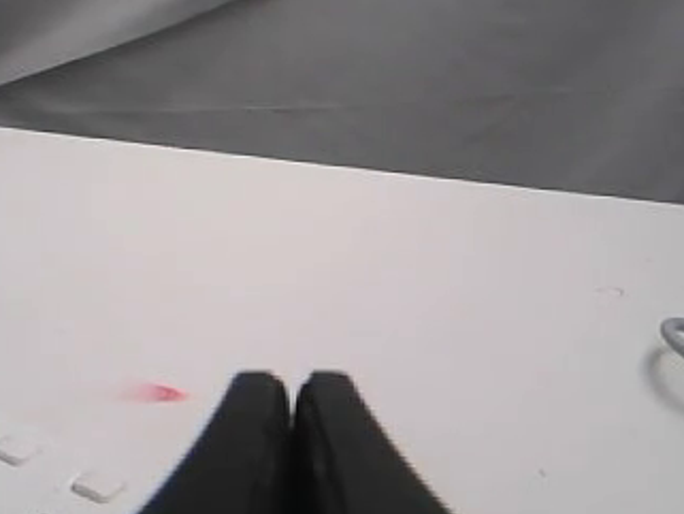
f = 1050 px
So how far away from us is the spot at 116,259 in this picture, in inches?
23 inches.
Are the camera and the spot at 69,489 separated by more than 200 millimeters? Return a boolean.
True
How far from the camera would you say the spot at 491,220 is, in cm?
65 centimeters.
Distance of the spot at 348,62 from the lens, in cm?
119 centimeters.
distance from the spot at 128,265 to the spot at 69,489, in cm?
22 centimeters.
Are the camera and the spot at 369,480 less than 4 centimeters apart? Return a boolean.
False
